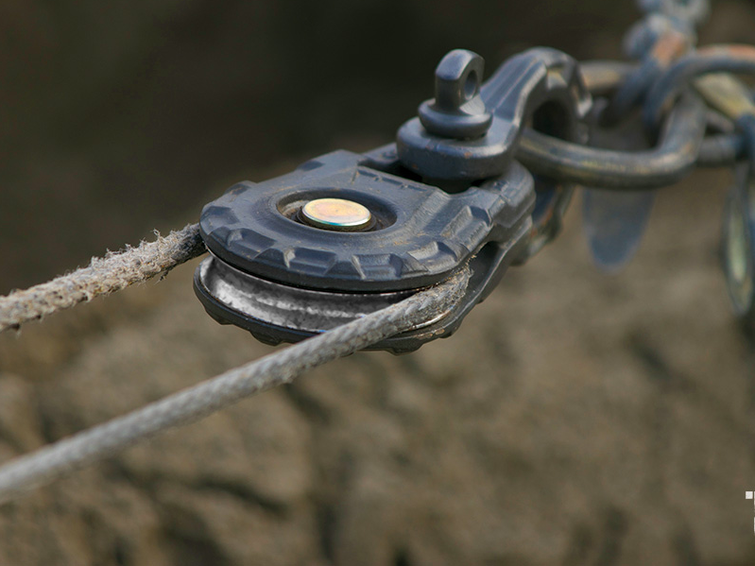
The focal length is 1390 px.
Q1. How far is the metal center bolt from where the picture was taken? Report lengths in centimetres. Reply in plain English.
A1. The metal center bolt appears at a camera distance of 51.3 cm.

